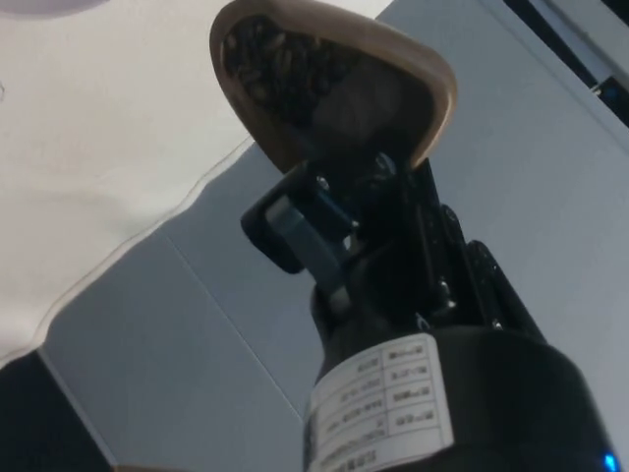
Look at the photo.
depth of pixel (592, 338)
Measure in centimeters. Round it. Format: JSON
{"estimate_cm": 104}

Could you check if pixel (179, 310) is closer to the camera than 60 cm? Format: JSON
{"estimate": false}

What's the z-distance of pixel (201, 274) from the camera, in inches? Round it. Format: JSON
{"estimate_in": 49}

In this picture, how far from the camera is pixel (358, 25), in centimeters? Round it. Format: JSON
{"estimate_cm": 22}

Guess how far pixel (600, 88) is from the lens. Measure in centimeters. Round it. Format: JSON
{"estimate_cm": 109}

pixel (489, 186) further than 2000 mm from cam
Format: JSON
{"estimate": false}

